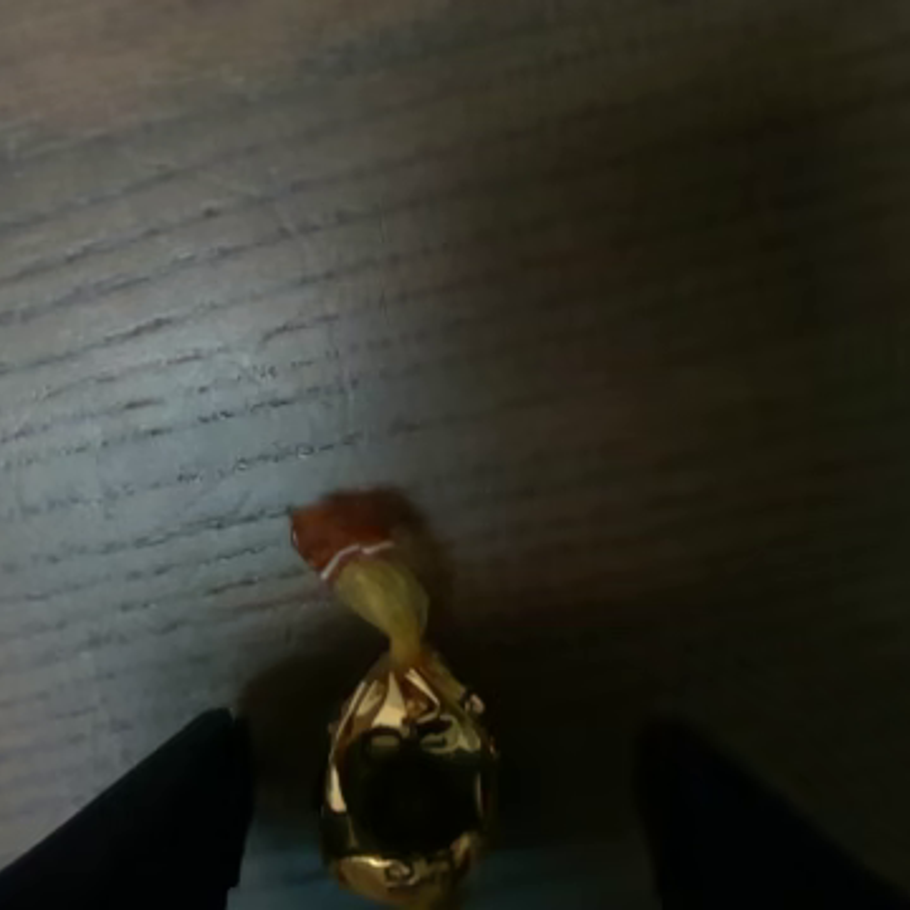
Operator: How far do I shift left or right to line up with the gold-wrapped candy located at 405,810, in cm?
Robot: Left: 0.5 cm
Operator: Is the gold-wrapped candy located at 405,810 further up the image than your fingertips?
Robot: No
